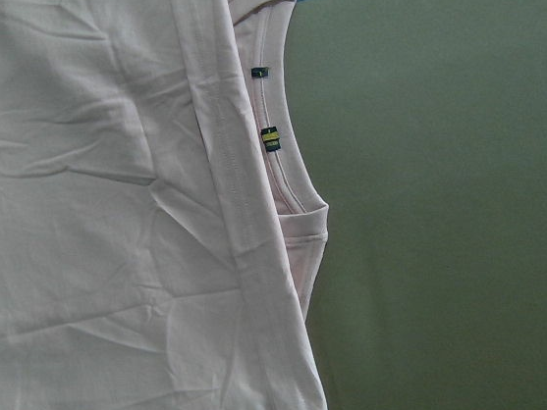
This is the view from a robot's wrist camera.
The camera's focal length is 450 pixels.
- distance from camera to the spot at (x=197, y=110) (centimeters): 33.7
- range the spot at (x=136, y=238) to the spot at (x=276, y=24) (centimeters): 18.9
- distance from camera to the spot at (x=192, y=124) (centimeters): 34.0
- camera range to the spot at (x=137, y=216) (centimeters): 34.2
